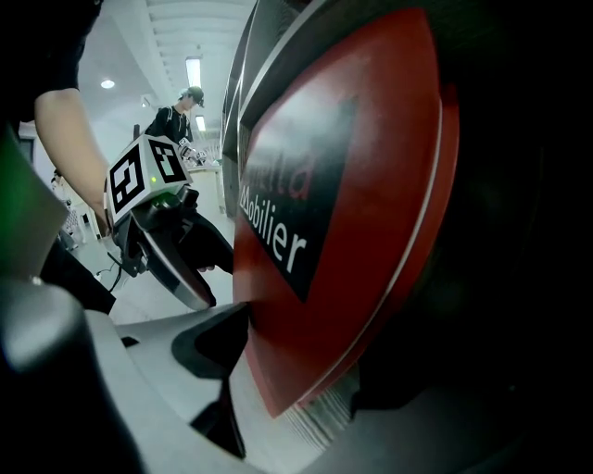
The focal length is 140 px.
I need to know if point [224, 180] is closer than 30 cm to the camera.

no

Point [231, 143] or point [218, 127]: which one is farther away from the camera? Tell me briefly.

Point [218, 127] is the more distant one.

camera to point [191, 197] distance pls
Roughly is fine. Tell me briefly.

Its depth is about 15 cm.

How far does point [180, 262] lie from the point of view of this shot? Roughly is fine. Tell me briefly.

11 cm, roughly.

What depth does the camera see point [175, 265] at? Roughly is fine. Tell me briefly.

It's 10 cm away.

